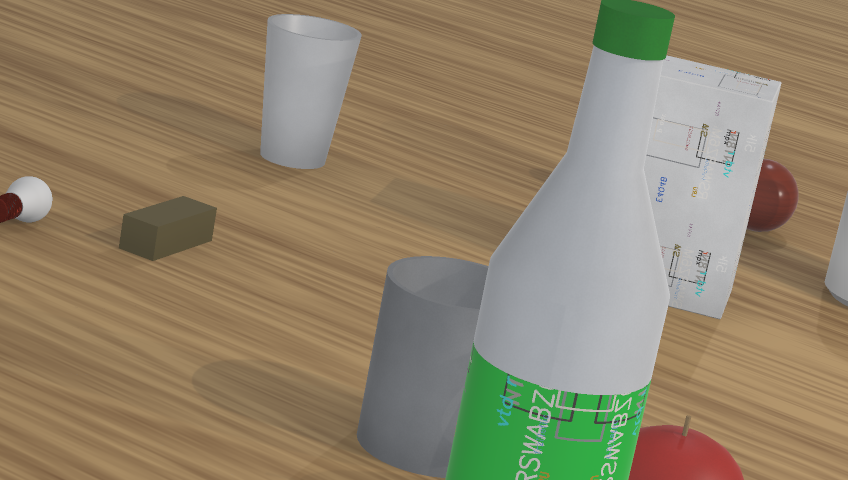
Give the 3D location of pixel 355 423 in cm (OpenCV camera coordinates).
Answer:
(-3.8, 10.1, 116.9)

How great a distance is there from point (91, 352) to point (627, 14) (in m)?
0.474

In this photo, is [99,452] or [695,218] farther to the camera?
[695,218]

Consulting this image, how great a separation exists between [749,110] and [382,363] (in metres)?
0.398

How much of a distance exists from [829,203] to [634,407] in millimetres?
946

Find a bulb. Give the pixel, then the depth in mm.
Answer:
(26, 200), 1360 mm

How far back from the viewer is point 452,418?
1111mm

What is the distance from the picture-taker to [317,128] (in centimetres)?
159.2

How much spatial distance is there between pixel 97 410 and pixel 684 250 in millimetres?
477

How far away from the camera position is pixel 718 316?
1.446 meters

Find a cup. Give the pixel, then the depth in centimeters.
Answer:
[304,87], 157.5 centimeters

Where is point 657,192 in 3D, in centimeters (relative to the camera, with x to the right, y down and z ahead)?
(15.7, -3.2, 143.3)

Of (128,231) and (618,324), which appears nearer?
(618,324)

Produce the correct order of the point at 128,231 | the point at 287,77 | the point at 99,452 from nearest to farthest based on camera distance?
the point at 99,452
the point at 128,231
the point at 287,77

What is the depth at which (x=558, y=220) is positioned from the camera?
0.854m

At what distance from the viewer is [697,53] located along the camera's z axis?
2.258 m

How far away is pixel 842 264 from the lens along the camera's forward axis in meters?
1.521

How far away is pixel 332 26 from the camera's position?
5.323 ft

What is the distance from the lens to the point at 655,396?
128.9 centimetres
